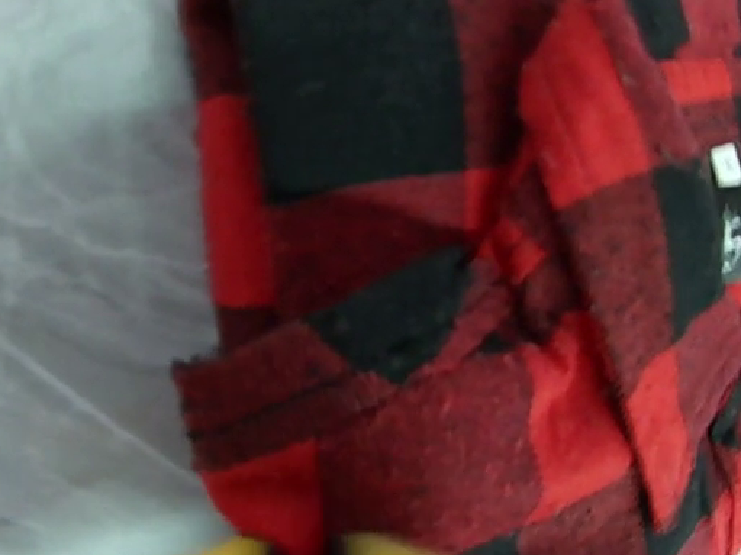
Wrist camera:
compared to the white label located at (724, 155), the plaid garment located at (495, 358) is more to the left in this shot.
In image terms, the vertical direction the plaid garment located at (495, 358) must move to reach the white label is up.
